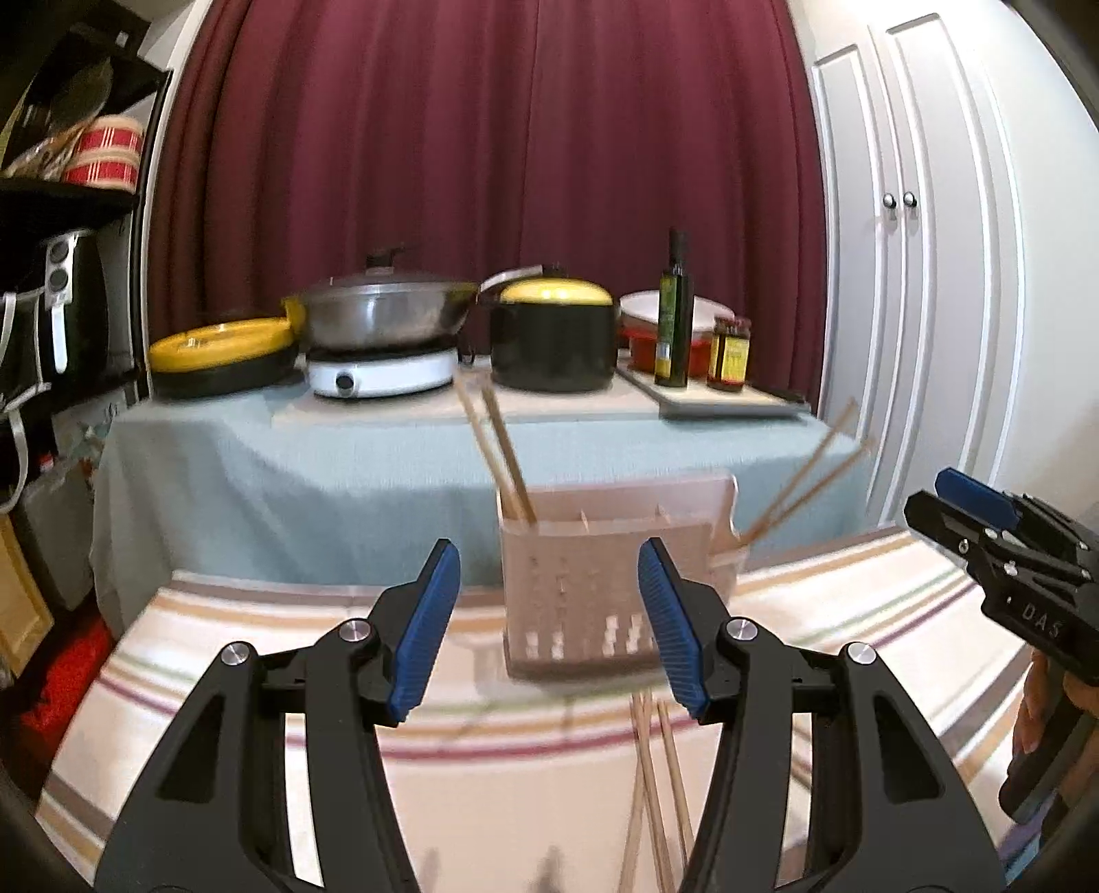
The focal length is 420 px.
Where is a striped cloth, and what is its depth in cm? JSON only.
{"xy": [509, 780], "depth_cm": 21.2}
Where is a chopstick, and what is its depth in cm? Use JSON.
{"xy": [661, 708], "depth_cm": 27.0}
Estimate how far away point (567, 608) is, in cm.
27.5
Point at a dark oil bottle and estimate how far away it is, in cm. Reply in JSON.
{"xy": [677, 296], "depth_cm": 62.5}
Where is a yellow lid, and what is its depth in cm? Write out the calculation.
Pixel: (532, 290)
Opposite edges: (504, 289), (608, 292)
Span in the image = √((608 - 504)² + (292 - 289)²) = 104 px
Physical span ≈ 16.6 cm
Depth = focal length · physical span / span in the image = 420 · 16.6 / 104 = 67.0 cm
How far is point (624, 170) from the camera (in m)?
0.872
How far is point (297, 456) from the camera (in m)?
0.472
